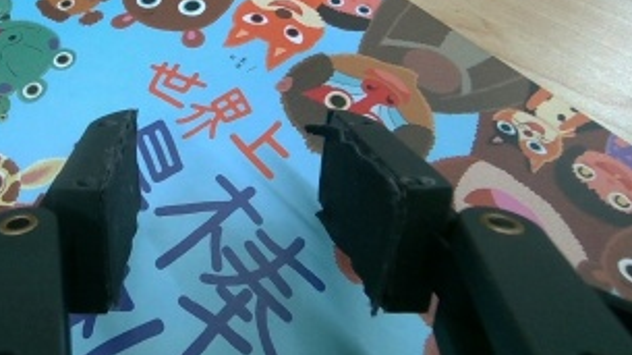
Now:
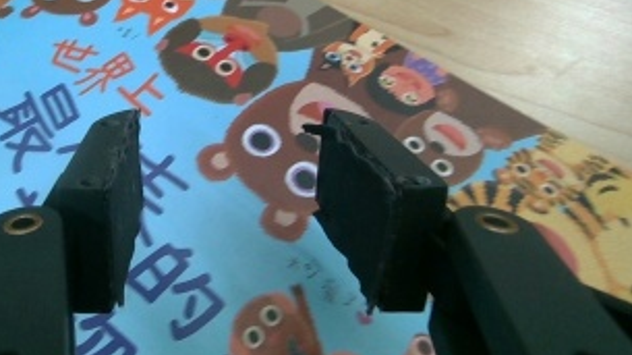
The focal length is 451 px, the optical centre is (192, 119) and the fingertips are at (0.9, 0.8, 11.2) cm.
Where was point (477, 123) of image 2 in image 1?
out of view
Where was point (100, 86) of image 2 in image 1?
[209, 129]
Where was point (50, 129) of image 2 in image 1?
[146, 180]
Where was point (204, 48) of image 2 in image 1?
[338, 96]
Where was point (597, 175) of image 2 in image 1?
out of view
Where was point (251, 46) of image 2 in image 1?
[398, 100]
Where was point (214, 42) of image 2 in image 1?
[350, 89]
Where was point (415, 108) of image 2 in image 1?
[627, 217]
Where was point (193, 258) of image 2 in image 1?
out of view
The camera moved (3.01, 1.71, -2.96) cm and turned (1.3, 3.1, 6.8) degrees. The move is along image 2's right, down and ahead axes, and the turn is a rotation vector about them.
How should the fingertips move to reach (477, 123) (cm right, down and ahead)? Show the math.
Same point in image 1: out of view, so can't triangulate
Depth ≈ 13.7 cm
Right of the camera = (x - centre x) * depth / focal length = (477 - 192) * 13.7 / 451 = 8.7 cm
Down from the camera = (y - centre y) * depth / focal length = (123 - 119) * 13.7 / 451 = 0.1 cm
Offset = (right, down, depth) - fingertips = (8.7, 0.1, 13.7) - (0.9, 0.8, 11.2) = (7.8, -0.7, 2.5) cm
Between the fingers? no
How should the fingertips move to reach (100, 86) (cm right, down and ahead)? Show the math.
Same point in image 1: (209, 129)
Lens distortion: small
Without the rotation = (209, 129) rotated by (-1.3, -3.1, -6.8) degrees = (186, 139)
Parallax in x = 186 - 100 = 86 px
Pixels from centre = 186 - 192 = -6 px
Depth = (focal length * move right - pixels from centre * move ahead) / parallax = (451 * 3.01 - (-6) * (-2.96)) / 86 = (1357.51 - 17.76) / 86 = 1339.75 / 86 = 15.6 cm
Right of the camera = (x - centre x) * depth / focal length = (100 - 192) * 15.6 / 451 = -3.2 cm
Down from the camera = (y - centre y) * depth / focal length = (86 - 119) * 15.6 / 451 = -1.1 cm
Offset = (right, down, depth) - fingertips = (-3.2, -1.1, 15.6) - (0.9, 0.8, 11.2) = (-4.1, -1.9, 4.4) cm
Between the fingers? no
